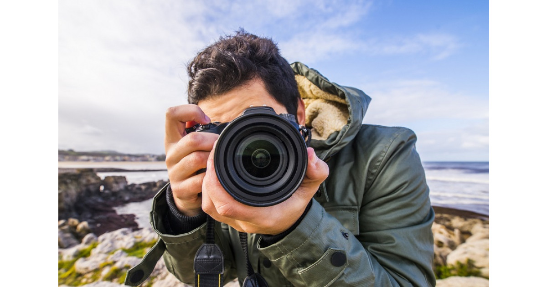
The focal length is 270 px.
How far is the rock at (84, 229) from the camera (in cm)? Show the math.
Edges: (76, 232), (89, 224)
True span ~ 21.9 cm
Span in pixels = sqrt((89 - 76)**2 + (232 - 224)**2) = 15 px
Depth = focal length * true span / span in pixels = 270 * 21.9 / 15 = 394.2 cm
